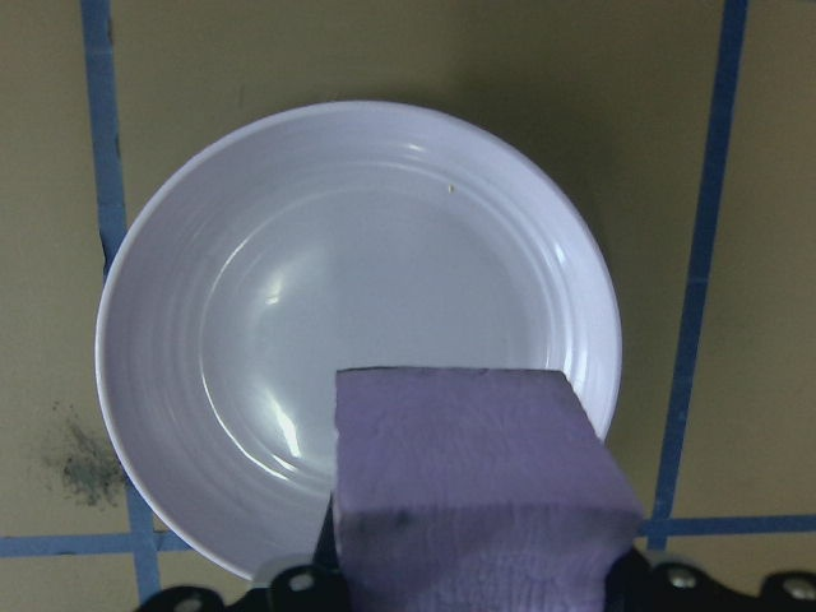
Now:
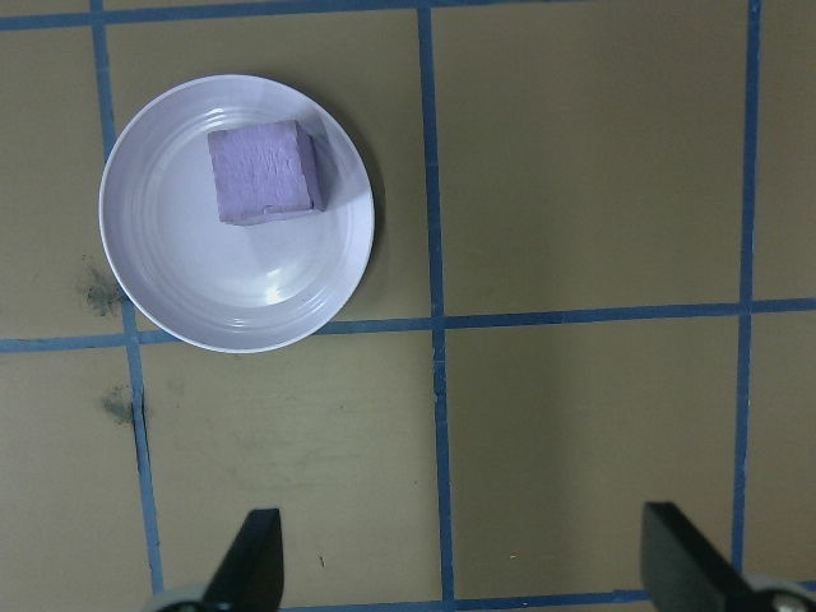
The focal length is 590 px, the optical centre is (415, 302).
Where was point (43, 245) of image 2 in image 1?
out of view
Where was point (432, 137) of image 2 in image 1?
[709, 235]
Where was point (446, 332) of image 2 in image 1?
[669, 540]
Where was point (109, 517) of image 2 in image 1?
out of view
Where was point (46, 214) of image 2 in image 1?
out of view
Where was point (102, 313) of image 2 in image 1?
[90, 499]
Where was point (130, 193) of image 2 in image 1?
[156, 310]
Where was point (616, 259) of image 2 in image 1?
out of view
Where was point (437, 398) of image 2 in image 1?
out of view
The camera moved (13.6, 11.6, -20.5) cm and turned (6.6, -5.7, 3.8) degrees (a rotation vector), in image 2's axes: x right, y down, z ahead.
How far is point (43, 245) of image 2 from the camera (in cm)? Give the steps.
Same point in image 1: out of view, so can't triangulate
Depth ~ 45.6 cm
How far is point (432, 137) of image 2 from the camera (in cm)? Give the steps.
Same point in image 1: (709, 235)
Lens distortion: small
Corrected for the turn = (709, 235) rotated by (-6.6, 5.7, -3.8) degrees = (780, 279)
Disparity in x = 780 - 432 = 348 px
Pixels from centre = 780 - 415 = 365 px
Depth = (focal length * move right - pixels from centre * move ahead) / disparity = (590 * 13.6 - 365 * (-20.5)) / 348 = (8024 - (-7482.5)) / 348 = 15506.5 / 348 = 44.6 cm
